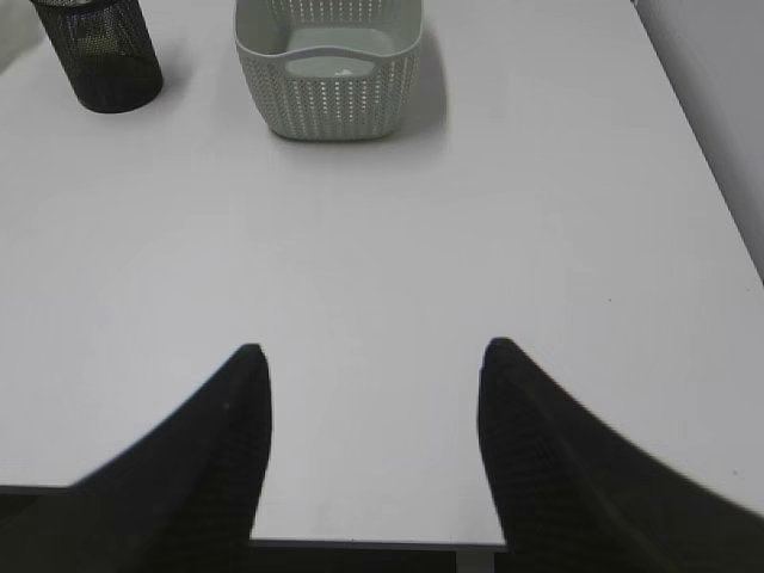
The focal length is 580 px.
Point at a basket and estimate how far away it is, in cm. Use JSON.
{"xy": [327, 96], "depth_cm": 44.3}
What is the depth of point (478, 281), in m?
0.40
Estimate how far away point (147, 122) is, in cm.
50.5
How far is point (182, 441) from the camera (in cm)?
8.3
